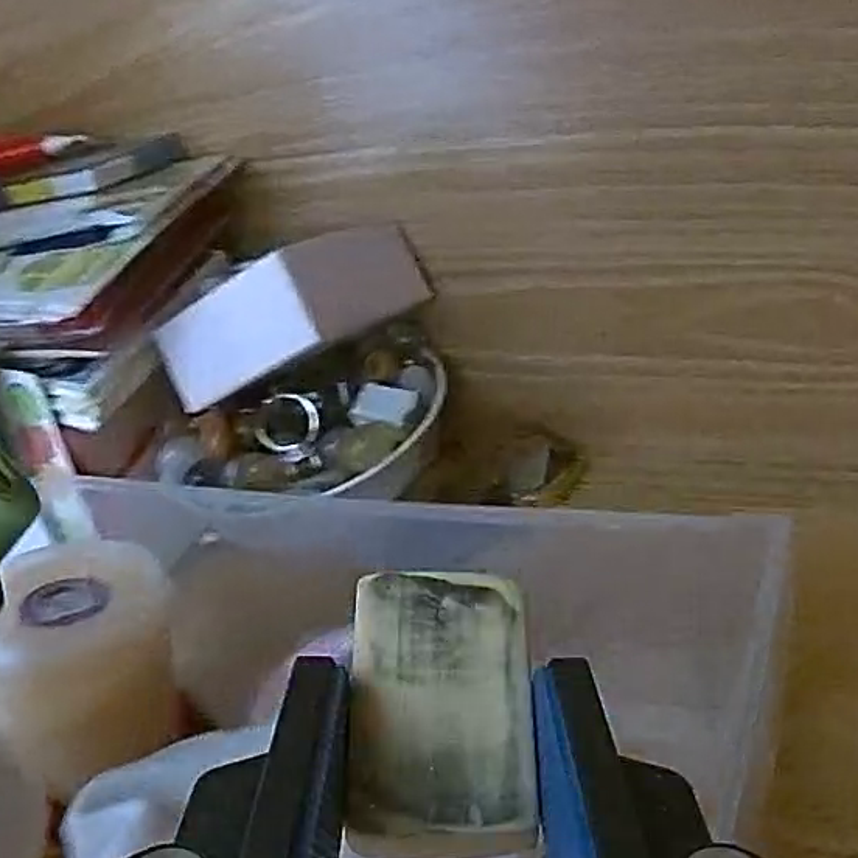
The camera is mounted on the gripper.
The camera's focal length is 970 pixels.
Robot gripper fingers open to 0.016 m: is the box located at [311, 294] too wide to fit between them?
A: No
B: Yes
B
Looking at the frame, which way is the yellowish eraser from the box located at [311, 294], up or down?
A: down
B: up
A
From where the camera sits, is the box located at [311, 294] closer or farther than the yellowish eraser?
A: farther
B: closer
A
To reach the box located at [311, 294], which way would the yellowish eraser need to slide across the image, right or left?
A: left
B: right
A
